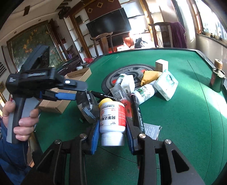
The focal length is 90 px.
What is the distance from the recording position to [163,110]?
0.553ft

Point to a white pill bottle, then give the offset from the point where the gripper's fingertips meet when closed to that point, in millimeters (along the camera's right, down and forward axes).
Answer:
(112,120), offset (-2, -8, -32)

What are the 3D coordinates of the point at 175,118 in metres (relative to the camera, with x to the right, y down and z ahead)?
(0.130, 0.047, 0.141)

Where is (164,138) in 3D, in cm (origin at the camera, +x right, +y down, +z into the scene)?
(9.3, 7.6, 12.5)

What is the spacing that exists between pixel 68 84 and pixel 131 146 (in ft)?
0.406

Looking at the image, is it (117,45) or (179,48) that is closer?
(179,48)

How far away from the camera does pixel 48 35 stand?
80.00 inches

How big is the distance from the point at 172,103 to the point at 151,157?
169 millimetres

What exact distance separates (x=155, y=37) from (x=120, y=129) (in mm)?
1727

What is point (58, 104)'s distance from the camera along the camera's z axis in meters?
0.344

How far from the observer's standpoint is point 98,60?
70.0 centimetres

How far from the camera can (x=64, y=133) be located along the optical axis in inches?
8.27

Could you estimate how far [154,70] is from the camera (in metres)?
0.302

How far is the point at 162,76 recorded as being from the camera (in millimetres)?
188

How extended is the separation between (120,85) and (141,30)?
219.0 cm

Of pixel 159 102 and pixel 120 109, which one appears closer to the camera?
pixel 120 109

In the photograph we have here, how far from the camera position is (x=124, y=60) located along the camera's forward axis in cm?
48.5

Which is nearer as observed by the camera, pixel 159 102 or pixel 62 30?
pixel 159 102
